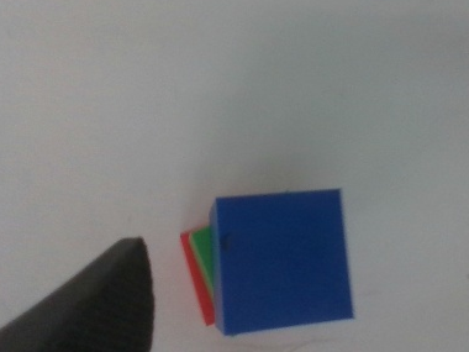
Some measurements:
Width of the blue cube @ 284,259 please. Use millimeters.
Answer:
Looks like 53 millimeters.
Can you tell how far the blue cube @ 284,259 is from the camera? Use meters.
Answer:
Approximately 0.219 meters.
